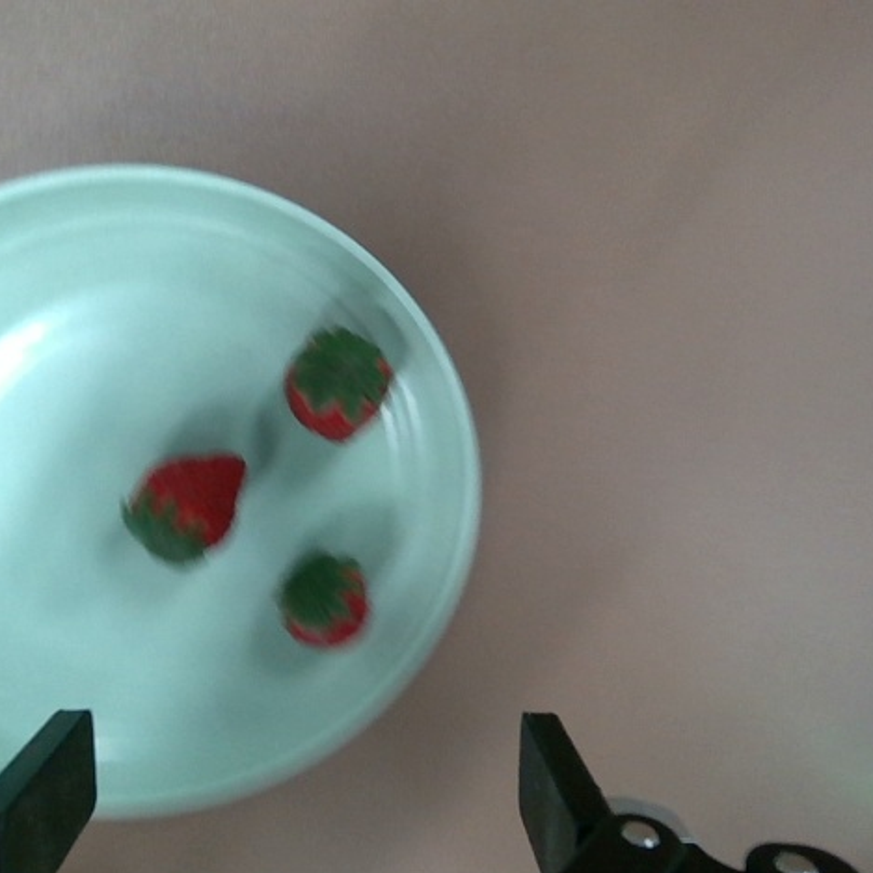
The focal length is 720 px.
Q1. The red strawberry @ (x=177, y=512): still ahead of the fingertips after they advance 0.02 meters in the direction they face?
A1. Yes.

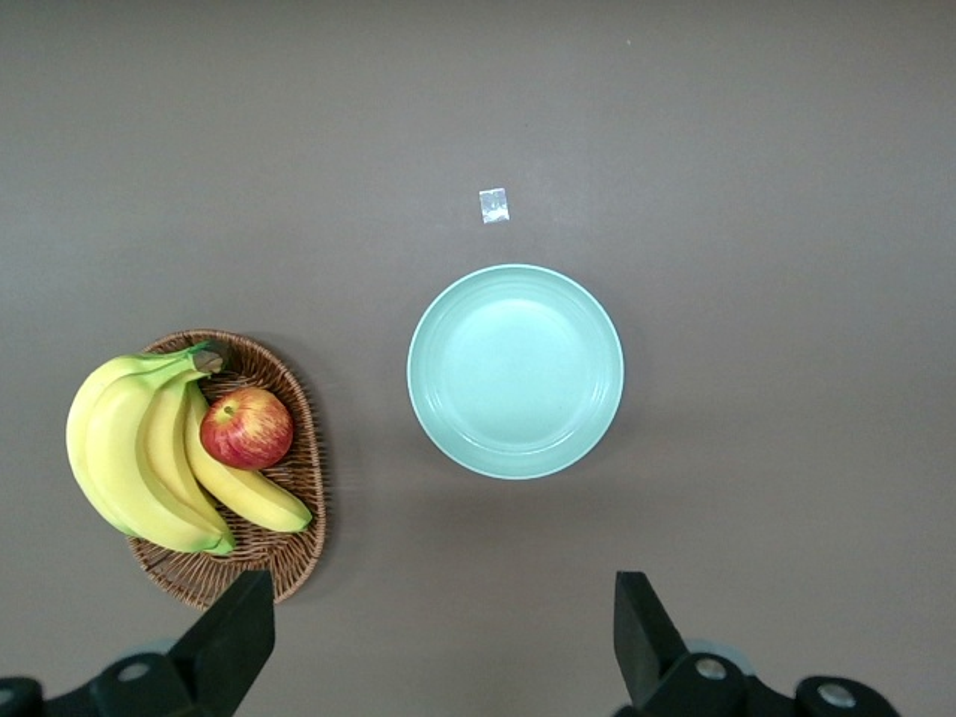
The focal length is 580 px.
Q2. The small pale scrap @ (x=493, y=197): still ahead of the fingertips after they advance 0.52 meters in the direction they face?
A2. No.

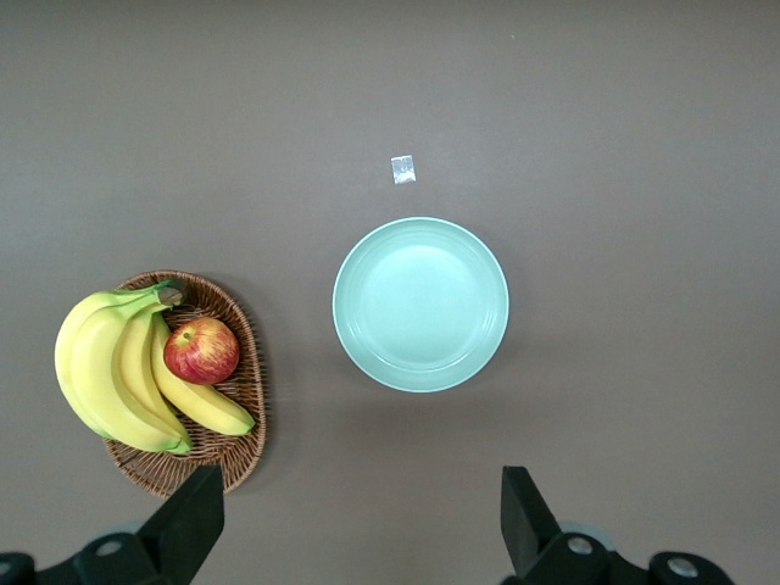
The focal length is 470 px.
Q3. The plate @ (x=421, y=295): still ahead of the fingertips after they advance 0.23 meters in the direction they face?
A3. Yes.

